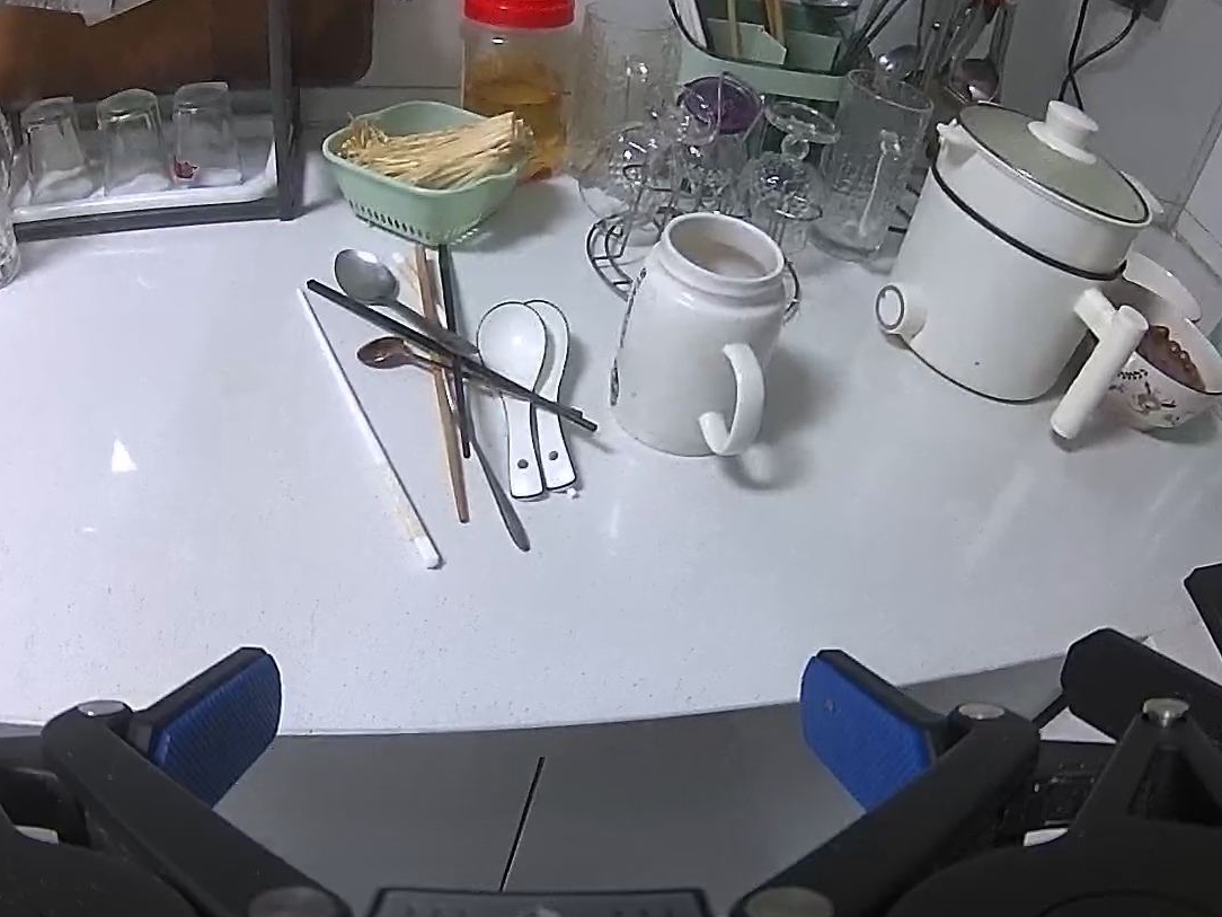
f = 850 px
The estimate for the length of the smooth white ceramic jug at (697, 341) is 14.5 cm.
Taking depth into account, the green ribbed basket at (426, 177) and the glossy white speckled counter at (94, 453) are 31.5 cm apart.
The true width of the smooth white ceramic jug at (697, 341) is 8.6 cm.
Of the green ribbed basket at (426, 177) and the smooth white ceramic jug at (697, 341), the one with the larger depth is the green ribbed basket.
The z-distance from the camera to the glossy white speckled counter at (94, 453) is 45.0 cm.
